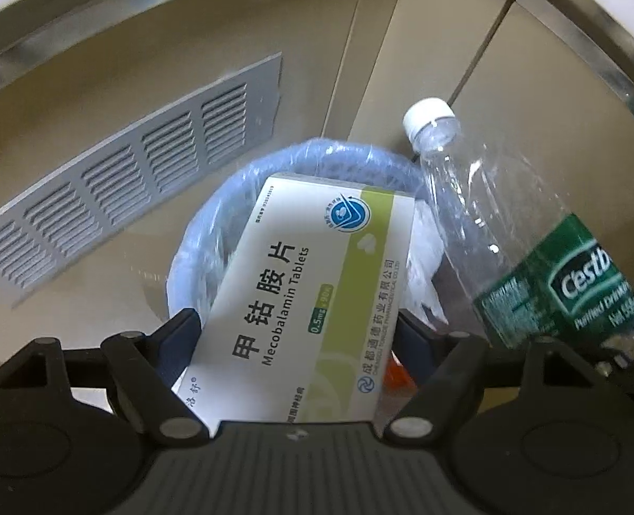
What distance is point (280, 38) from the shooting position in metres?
0.189

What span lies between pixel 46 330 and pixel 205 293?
140 millimetres

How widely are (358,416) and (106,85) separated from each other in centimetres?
16.1

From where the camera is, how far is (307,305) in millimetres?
140

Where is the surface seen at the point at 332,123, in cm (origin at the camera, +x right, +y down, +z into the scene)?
(1.4, -11.4, 32.4)

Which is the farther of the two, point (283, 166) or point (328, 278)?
point (283, 166)

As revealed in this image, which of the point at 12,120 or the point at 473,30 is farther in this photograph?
the point at 473,30

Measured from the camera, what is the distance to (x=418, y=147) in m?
0.215

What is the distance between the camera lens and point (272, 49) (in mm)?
193

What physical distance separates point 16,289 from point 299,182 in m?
0.188

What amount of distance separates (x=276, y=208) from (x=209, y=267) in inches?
4.84

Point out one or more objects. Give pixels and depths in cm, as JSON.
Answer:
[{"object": "blue-lined trash bin", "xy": [201, 223], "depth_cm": 26.4}]

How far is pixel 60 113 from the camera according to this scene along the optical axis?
13.0 cm

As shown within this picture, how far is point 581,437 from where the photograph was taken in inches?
2.01

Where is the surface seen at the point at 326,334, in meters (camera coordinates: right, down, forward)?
(0.003, 0.026, 0.134)

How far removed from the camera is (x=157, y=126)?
0.182 meters

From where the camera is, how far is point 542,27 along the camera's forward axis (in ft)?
0.536

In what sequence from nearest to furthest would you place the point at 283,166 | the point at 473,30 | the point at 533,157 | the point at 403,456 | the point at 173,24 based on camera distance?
the point at 403,456
the point at 173,24
the point at 473,30
the point at 533,157
the point at 283,166
